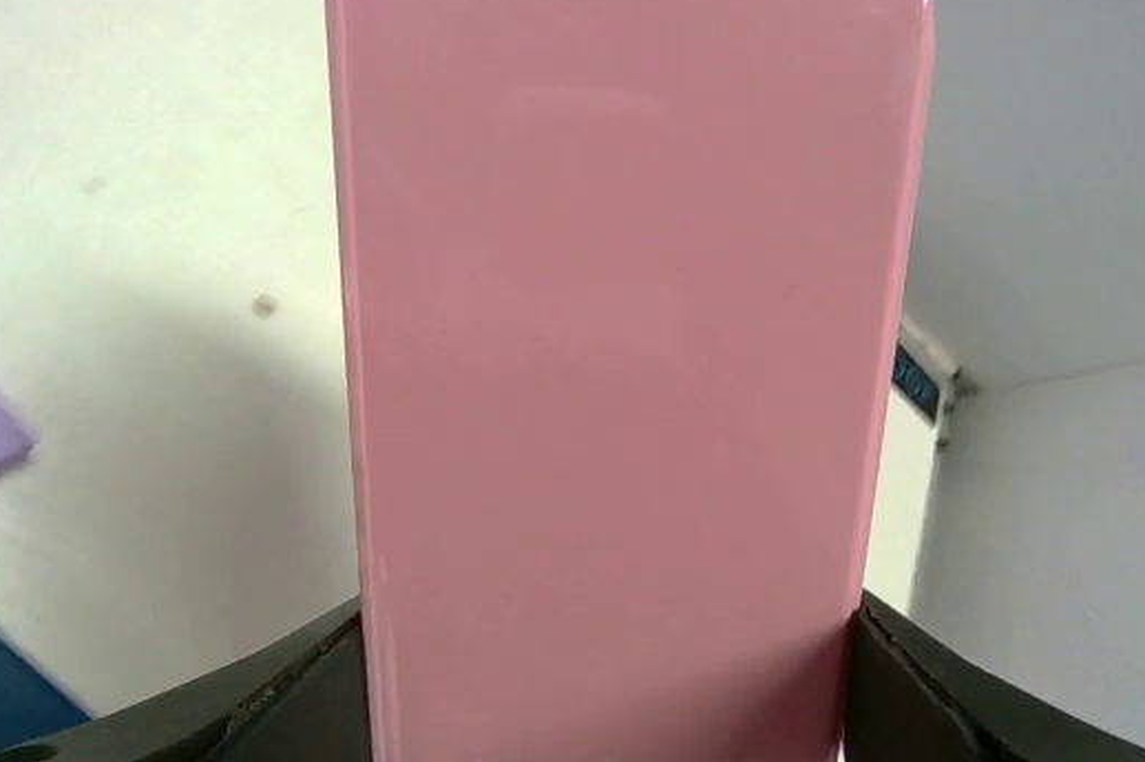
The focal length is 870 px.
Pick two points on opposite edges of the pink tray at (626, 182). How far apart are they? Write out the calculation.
Physical size ~ 6.8 cm
Edges: (359, 496), (872, 496)
Size in pixels = 872 - 359 = 513 px
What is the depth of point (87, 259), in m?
0.246
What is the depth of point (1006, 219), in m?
0.485
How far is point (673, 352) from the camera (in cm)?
10.8
